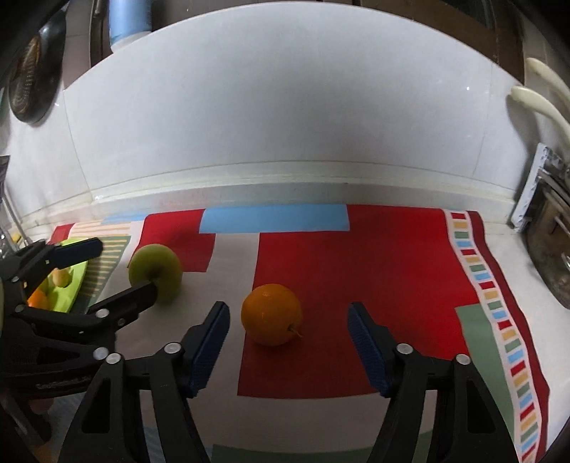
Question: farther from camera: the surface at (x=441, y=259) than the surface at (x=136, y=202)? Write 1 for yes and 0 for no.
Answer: 0

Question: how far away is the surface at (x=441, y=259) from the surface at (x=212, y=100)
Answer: roughly 287 mm

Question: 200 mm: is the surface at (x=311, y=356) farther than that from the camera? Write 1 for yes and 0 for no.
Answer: 0

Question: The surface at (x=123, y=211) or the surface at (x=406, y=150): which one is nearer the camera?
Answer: the surface at (x=406, y=150)

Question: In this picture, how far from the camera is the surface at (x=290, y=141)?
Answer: roughly 216 mm

